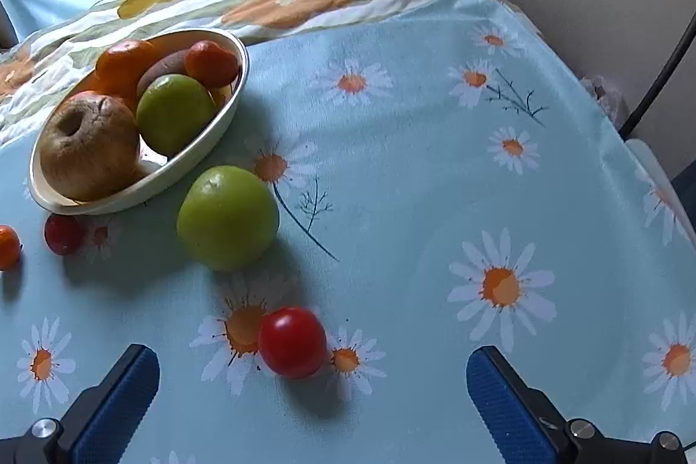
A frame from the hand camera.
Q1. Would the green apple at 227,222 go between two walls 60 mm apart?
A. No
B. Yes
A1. B

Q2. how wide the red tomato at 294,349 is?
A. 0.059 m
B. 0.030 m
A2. B

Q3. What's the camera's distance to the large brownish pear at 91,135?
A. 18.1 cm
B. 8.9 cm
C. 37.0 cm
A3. A

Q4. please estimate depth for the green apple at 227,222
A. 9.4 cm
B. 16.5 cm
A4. B

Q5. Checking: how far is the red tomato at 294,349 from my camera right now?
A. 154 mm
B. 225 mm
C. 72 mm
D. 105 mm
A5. A

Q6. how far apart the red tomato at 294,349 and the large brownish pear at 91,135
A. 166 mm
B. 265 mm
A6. A

